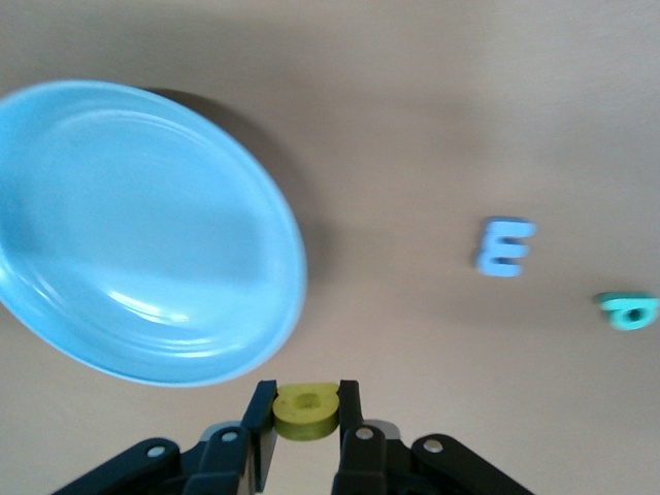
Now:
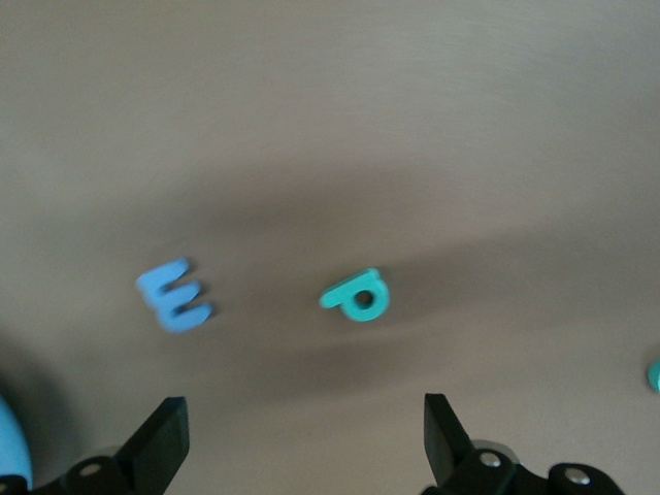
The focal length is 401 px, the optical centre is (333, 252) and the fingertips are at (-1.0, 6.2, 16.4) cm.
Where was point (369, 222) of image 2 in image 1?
out of view
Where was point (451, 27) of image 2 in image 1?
out of view
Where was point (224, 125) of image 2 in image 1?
out of view
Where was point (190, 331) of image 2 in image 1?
[492, 278]
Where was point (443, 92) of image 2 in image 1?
out of view
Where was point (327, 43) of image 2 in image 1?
out of view
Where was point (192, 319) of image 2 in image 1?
[502, 271]
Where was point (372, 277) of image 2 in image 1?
[656, 304]
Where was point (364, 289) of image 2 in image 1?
[644, 309]
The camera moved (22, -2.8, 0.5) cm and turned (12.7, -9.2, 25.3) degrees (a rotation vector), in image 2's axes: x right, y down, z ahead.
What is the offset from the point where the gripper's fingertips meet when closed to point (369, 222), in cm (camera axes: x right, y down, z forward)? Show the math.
Match in image 1: out of view, so can't triangulate
Depth ≈ 20.1 cm
Right of the camera = (x − centre x) × depth ÷ focal length = (369 − 333) × 20.1 ÷ 401 = 1.8 cm
Down from the camera = (y − centre y) × depth ÷ focal length = (222 − 252) × 20.1 ÷ 401 = -1.5 cm
Offset = (right, down, depth) − fingertips = (1.8, -1.5, 20.1) − (-1.0, 6.2, 16.4) = (2.8, -7.7, 3.7) cm
Between the fingers? no
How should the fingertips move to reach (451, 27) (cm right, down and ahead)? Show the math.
Match in image 1: out of view, so can't triangulate
Depth ≈ 17.4 cm
Right of the camera ≈ 5.2 cm
Down from the camera ≈ -9.9 cm
Offset = (right, down, depth) − fingertips = (5.2, -9.9, 17.4) − (-1.0, 6.2, 16.4) = (6.2, -16.1, 1.0) cm
Between the fingers? no
